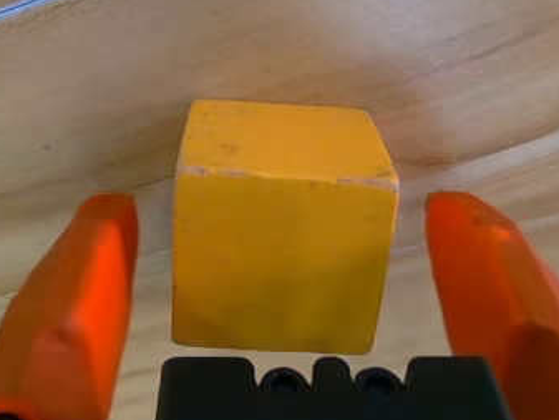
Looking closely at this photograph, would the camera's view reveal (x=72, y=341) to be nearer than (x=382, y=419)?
No

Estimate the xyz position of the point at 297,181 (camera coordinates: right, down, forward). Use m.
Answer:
(0.003, -0.005, 0.113)

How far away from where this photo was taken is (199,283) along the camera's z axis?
0.401 ft

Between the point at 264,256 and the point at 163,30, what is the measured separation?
55 mm

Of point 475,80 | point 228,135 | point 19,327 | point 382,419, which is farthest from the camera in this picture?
point 475,80

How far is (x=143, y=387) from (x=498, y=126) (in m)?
0.118

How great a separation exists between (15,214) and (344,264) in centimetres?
8.6

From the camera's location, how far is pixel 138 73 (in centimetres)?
14.3

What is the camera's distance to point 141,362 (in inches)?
7.14

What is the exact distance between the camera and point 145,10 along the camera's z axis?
136 millimetres

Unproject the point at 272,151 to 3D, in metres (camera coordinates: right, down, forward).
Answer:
(-0.001, -0.011, 0.121)

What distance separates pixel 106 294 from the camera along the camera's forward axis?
114mm

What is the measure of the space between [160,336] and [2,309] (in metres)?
0.042

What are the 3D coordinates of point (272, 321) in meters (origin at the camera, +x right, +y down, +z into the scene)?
(-0.001, 0.021, 0.127)

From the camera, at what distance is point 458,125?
0.151 metres

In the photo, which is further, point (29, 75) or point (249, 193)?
point (29, 75)

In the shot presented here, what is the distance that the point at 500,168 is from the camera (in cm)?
15.7

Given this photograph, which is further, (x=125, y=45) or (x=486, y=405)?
(x=125, y=45)

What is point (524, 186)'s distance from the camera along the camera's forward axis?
0.160 metres

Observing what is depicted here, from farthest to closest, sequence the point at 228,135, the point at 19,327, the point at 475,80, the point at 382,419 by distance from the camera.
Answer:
the point at 475,80, the point at 228,135, the point at 19,327, the point at 382,419

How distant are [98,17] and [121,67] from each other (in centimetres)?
1.2

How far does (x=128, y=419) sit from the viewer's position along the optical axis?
19.1cm

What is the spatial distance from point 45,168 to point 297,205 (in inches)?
2.78
